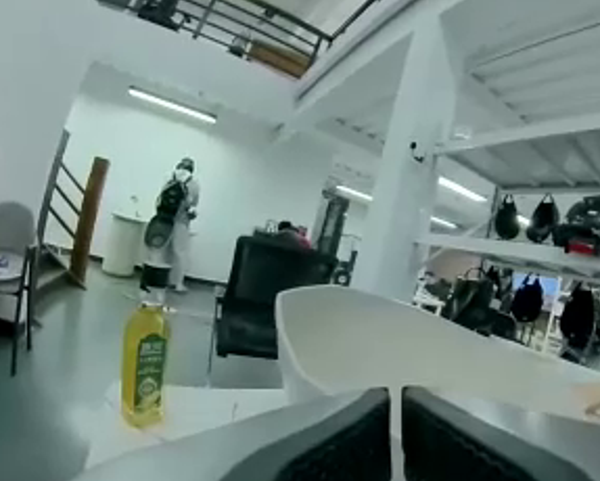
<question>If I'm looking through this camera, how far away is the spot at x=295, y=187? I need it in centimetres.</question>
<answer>457.6</answer>
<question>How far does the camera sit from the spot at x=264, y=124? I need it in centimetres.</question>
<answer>436.6</answer>
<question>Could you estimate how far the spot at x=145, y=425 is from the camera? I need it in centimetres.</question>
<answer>37.8</answer>
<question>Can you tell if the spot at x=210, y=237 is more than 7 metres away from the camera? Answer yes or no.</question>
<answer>no</answer>
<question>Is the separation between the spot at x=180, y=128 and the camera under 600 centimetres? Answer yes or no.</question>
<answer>yes</answer>
